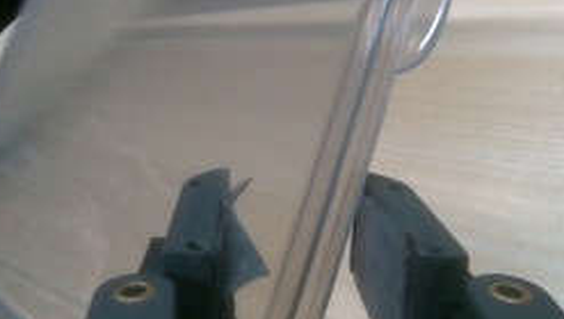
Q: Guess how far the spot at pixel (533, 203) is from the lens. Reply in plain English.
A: About 0.155 m.
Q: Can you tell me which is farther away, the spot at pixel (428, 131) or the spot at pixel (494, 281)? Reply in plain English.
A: The spot at pixel (428, 131) is more distant.
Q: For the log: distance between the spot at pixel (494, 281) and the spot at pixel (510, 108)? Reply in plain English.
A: Roughly 0.121 m.
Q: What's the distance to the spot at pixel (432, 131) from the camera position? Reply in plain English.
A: It's 0.188 m away.
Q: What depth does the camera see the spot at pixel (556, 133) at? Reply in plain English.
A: Looks like 0.167 m.
